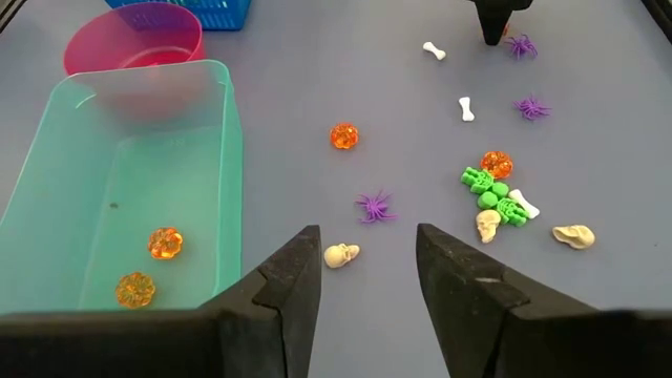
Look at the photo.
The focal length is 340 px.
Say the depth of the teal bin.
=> Roughly 23.8 cm
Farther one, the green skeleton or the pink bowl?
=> The pink bowl
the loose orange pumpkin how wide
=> Roughly 2.4 cm
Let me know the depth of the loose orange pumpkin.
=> Roughly 29.1 cm
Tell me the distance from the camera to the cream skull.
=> Roughly 23.4 cm
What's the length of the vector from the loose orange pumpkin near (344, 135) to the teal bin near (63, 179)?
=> Roughly 21.0 cm
